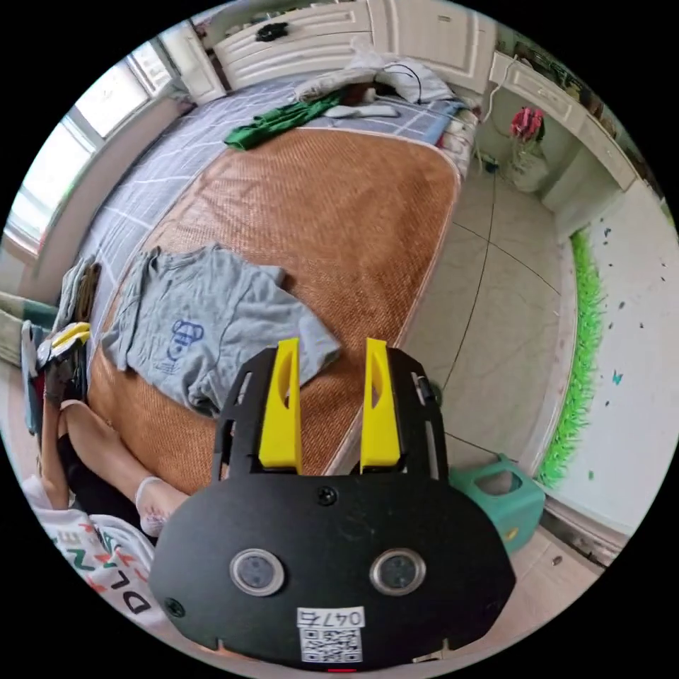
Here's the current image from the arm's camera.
Question: I want the one farther from the camera, the point at (x=227, y=206) or the point at (x=432, y=332).
Answer: The point at (x=432, y=332).

Question: Which is at less depth: the point at (x=451, y=311) or the point at (x=217, y=187)?
Answer: The point at (x=217, y=187).

Question: How far is it from the point at (x=432, y=332) over to the point at (x=344, y=358)? (in centimetres)
Answer: 69.1cm.

Question: depth from camera for the point at (x=464, y=366)
(in centimetres)
Answer: 78.3cm.

Question: The point at (x=209, y=229) nearer to the lens than the point at (x=344, y=358)? Write 1 for yes and 0 for no.
Answer: 0

Question: What's the distance between the point at (x=227, y=206) and the point at (x=451, y=311)? (in centimetres)
Answer: 91.9cm.

Question: How much distance lies between the point at (x=217, y=187) and the point at (x=464, y=366), point to point? (in centimetres)
Answer: 110.3cm.

